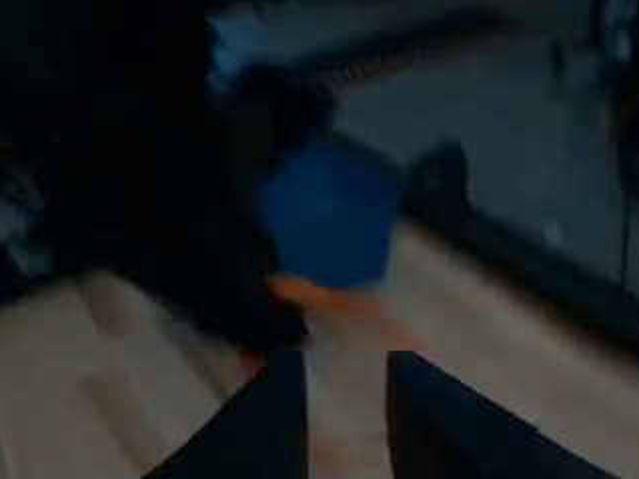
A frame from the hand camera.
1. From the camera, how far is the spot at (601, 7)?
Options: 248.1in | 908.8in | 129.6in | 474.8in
129.6in
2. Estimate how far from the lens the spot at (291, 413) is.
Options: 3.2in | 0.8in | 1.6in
3.2in
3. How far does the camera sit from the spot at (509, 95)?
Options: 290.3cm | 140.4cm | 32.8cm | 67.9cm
290.3cm
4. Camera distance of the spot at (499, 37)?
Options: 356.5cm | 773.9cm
356.5cm
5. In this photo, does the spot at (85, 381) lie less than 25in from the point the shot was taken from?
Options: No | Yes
Yes
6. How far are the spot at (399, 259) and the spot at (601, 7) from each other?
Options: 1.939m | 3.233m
3.233m
